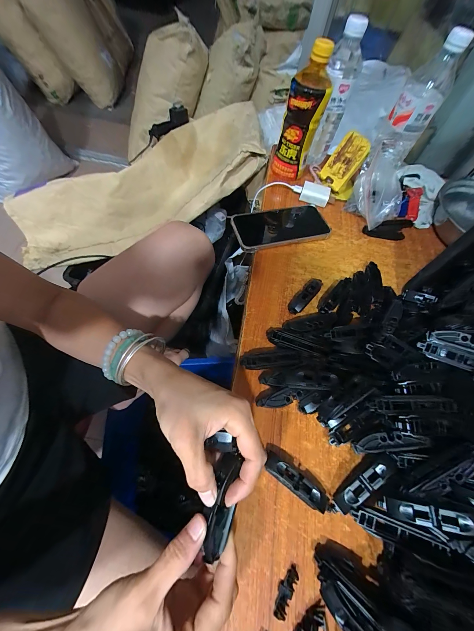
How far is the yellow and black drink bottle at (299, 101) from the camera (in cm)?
44.5
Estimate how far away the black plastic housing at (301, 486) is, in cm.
25.0
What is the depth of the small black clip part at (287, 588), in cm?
21.5
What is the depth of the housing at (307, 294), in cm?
36.9
